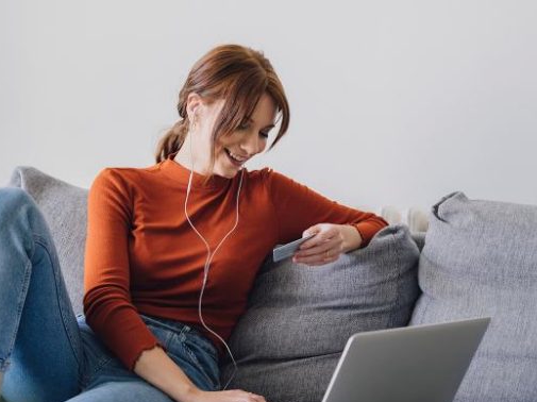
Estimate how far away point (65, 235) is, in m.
2.189
